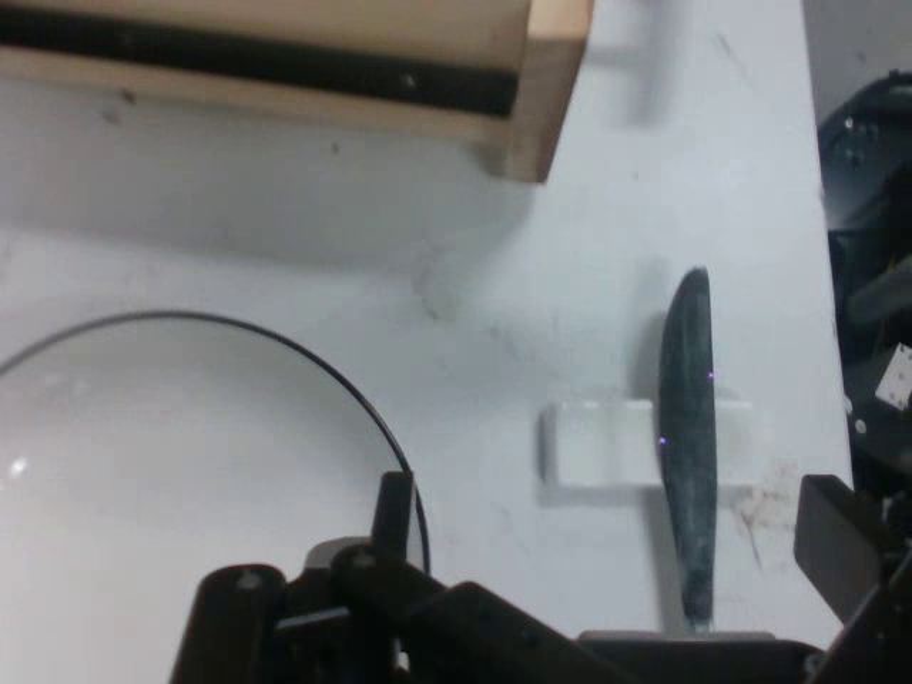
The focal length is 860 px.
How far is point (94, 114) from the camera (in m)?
0.335
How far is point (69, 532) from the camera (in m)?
0.293
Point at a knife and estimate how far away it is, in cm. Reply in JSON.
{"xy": [686, 362], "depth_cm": 28.4}
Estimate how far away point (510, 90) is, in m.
0.265
